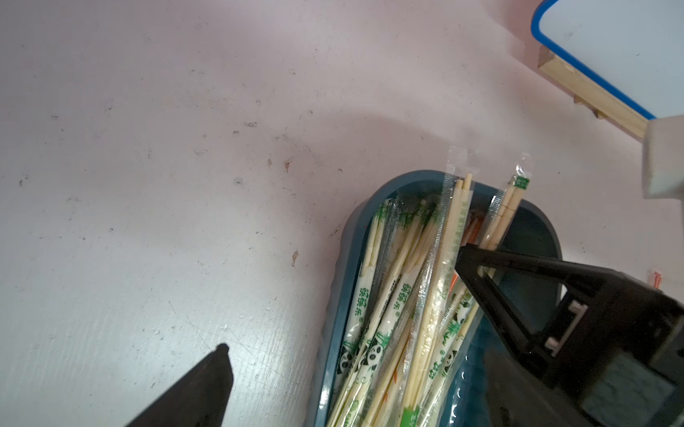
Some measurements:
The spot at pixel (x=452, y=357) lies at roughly 221mm from the camera.
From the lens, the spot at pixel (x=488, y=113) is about 245mm away.
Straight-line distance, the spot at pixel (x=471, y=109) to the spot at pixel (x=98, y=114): 274mm.
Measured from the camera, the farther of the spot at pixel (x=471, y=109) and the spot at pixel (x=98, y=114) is the spot at pixel (x=471, y=109).
